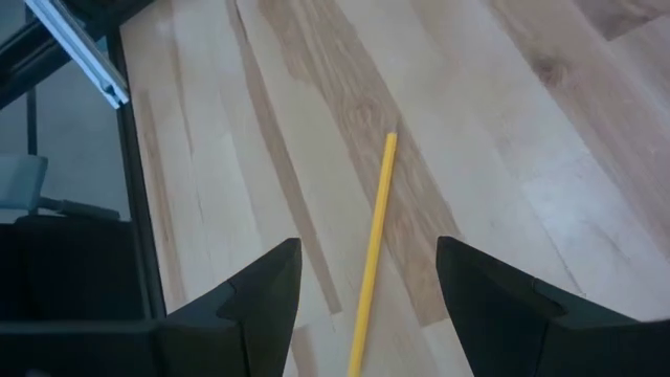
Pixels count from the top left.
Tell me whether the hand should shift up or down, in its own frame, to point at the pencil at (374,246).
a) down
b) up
a
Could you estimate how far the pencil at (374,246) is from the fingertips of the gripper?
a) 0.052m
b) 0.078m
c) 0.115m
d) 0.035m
c
